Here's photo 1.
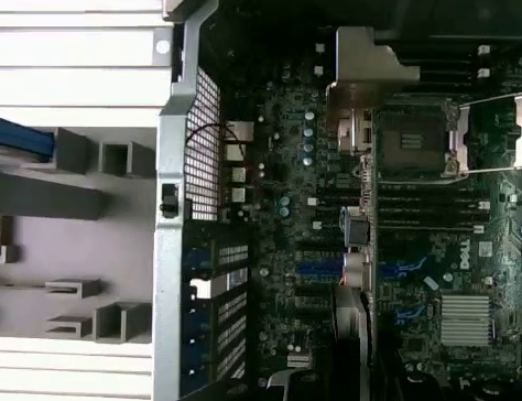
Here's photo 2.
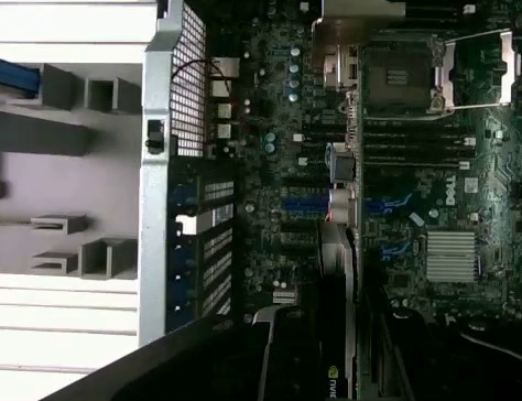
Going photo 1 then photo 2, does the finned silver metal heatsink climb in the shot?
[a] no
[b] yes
[b] yes
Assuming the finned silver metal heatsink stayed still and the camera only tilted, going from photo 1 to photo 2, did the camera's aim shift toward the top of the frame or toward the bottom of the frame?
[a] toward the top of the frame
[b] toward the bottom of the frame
[b] toward the bottom of the frame
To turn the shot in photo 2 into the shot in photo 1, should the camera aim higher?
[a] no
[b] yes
[b] yes
